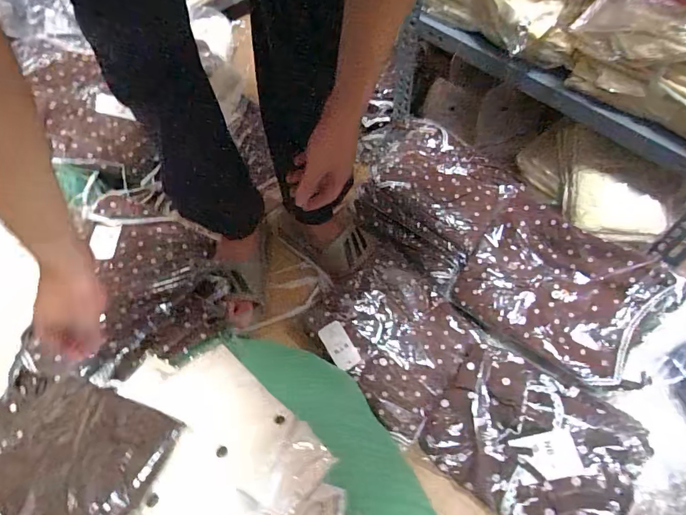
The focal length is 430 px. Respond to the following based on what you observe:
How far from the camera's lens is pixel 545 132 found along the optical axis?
2.776ft

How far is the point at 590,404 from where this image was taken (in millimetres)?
601

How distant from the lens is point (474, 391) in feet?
2.181

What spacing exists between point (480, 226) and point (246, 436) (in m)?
0.533

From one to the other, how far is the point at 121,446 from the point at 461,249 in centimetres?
59.2

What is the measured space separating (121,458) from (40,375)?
8.38 inches

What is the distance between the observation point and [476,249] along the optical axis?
2.518 ft

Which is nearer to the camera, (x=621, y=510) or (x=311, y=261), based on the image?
(x=621, y=510)

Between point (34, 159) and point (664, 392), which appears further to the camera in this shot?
point (664, 392)

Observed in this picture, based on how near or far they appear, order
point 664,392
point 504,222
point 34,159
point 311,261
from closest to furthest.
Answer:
point 34,159 → point 664,392 → point 504,222 → point 311,261

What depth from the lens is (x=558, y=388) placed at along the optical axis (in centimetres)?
63.0

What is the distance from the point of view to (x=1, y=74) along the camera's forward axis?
1.107 ft

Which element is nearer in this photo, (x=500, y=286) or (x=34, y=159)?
(x=34, y=159)

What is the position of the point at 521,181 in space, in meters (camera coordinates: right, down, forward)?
(0.372, -0.158, 0.865)

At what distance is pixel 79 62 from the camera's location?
3.025 feet

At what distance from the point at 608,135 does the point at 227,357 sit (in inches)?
28.63

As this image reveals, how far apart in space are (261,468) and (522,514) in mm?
377

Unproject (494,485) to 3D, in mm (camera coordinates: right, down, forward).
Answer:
(222, 334, 613)

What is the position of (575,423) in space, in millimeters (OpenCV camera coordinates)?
(335, 238, 592)

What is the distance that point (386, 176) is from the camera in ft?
2.841

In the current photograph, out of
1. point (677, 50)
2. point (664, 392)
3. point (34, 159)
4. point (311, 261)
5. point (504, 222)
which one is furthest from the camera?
point (311, 261)

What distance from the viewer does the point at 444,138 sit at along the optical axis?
2.969 ft

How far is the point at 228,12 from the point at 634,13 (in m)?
1.171
